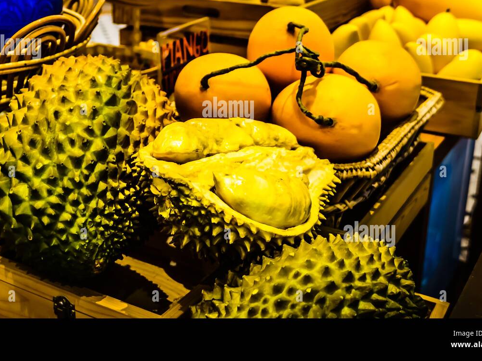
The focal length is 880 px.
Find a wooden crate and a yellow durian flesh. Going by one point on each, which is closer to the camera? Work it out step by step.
Wooden crate: at (242, 10), depth: about 150.4 cm
Yellow durian flesh: at (217, 138), depth: about 98.6 cm
Depths: 98.6 < 150.4
Closer to the camera: yellow durian flesh
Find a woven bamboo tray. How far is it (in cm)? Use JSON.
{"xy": [381, 160], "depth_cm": 111.9}
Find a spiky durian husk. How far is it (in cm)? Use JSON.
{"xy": [318, 284], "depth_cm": 87.4}
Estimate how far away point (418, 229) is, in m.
1.426
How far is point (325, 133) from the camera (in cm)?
108.1
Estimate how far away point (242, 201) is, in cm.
90.8
